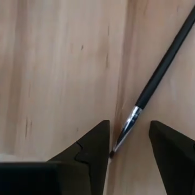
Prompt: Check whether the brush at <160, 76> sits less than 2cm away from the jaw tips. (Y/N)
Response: N

